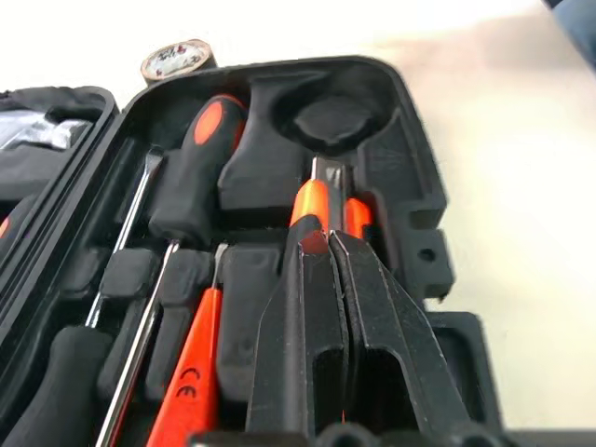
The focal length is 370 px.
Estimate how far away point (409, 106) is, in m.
0.155
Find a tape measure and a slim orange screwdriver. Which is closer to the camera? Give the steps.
Tape measure: at (177, 60), depth ≈ 25.4 cm
Slim orange screwdriver: at (189, 405), depth ≈ 9.8 cm
Compare the depths: 9.8 < 25.4
Closer: slim orange screwdriver
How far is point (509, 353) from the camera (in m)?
0.116
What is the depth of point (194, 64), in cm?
24.4
